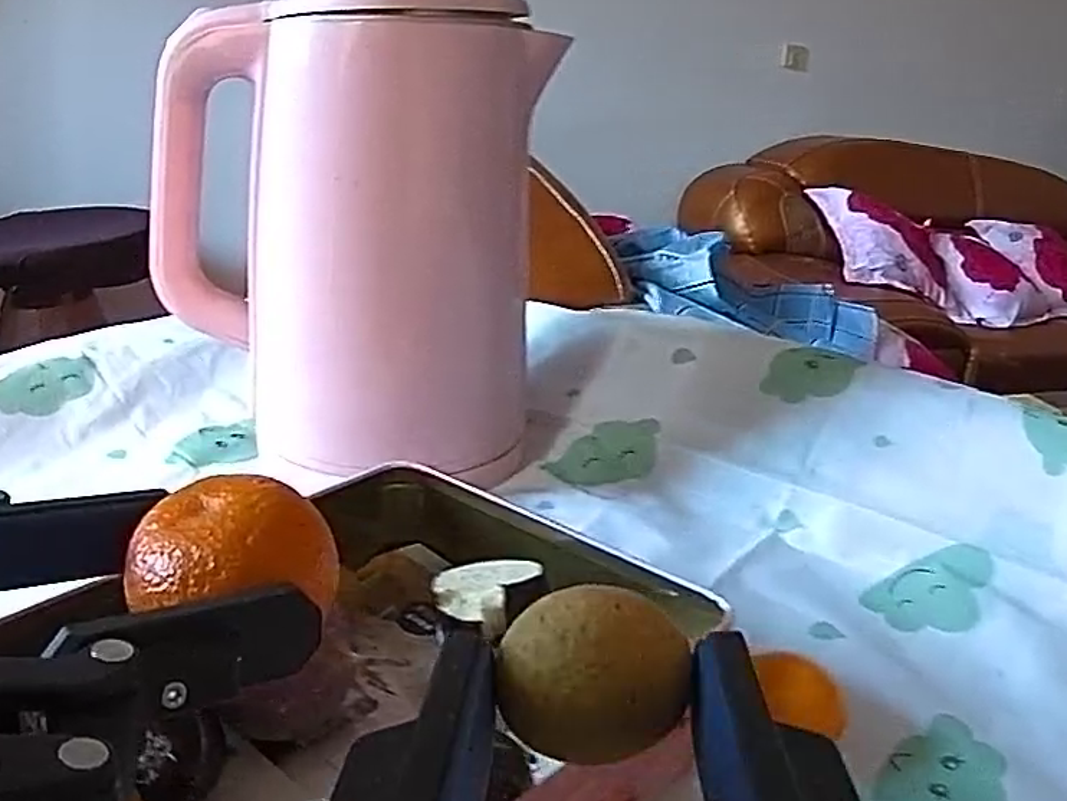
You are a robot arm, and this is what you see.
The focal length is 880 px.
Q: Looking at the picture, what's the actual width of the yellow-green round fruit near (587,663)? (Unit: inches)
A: 1.0 in
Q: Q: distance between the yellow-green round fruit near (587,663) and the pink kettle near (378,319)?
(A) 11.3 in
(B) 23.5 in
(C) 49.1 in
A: (A) 11.3 in
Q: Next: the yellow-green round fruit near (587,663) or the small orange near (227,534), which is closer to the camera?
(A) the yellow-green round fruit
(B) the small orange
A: (A) the yellow-green round fruit
